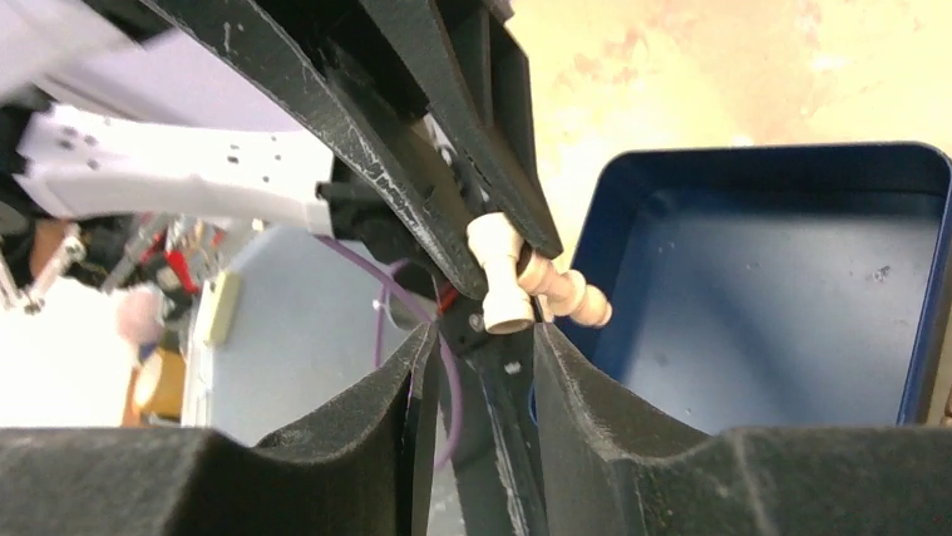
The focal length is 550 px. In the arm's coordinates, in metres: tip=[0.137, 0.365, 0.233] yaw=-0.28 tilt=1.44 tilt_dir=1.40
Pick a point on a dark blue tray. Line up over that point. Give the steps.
Dark blue tray: pixel (768, 255)
Going straight down, the gripper lands at: (751, 448)
Offset right in the picture ~ 0.035 m
Offset up in the picture ~ 0.107 m
Picture right, in the arm's axes = (cos(yaw), sin(yaw)) = (cos(-0.28), sin(-0.28)) = (0.961, -0.276)
Picture up, in the arm's axes = (-sin(yaw), cos(yaw)) = (0.276, 0.961)
Move = offset right * picture right + offset up * picture up = 0.035 * (0.961, -0.276) + 0.107 * (0.276, 0.961) = (0.063, 0.093) m
Target = tip + move = (0.137, 0.365) + (0.063, 0.093) = (0.200, 0.458) m
Distance to move = sqrt(0.063**2 + 0.093**2) = 0.112 m
Already lined up (within 0.02 m)? 0.112 >= 0.02, so no
